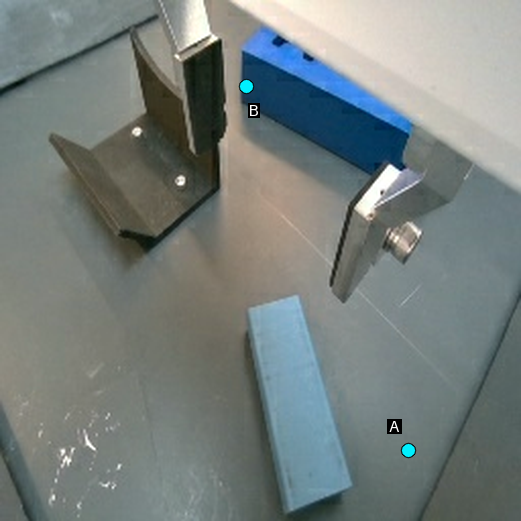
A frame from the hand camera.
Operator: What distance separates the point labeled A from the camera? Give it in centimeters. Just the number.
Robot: 21.8
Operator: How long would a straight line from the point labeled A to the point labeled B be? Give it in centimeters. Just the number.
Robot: 31.2
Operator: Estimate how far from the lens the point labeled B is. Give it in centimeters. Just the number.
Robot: 36.6
